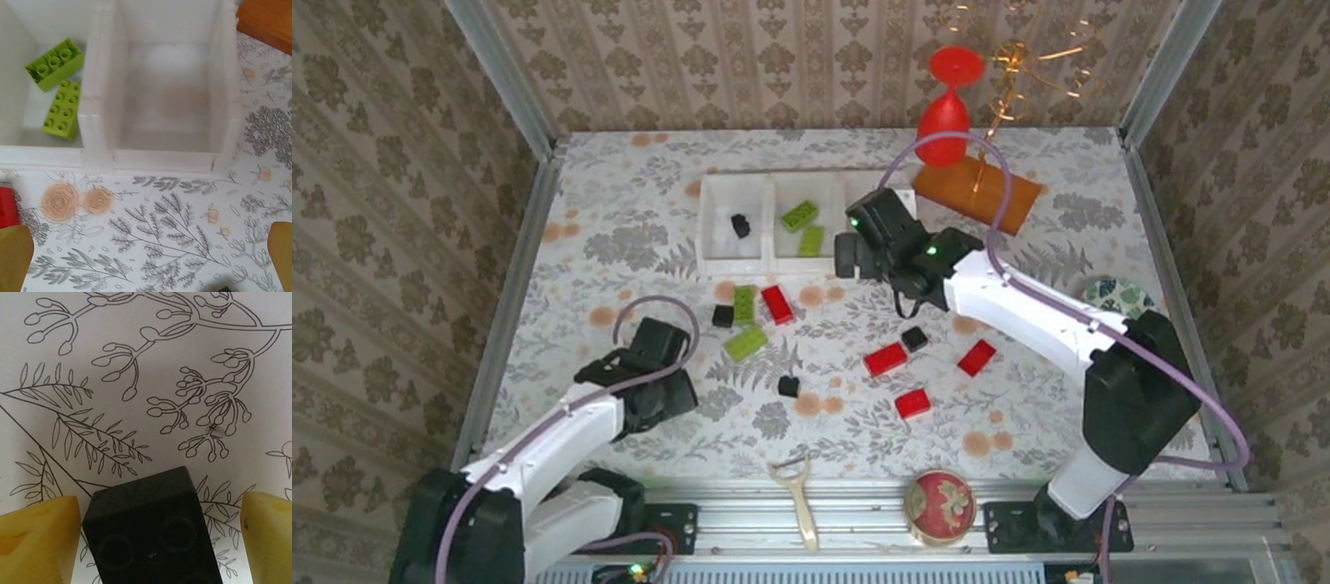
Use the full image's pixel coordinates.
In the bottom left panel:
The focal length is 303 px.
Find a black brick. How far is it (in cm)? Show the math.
Pixel: (146, 538)
Opposite edges: (93, 557), (206, 523)
Apparent size = √((206 - 93)² + (557 - 523)²) = 118 px
Physical size ≈ 3.1 cm
Distance = focal length × physical size / apparent size = 303 × 3.1 / 118 = 8.0 cm
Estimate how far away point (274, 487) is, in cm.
9.9
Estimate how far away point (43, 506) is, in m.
0.083
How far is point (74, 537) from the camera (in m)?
0.087
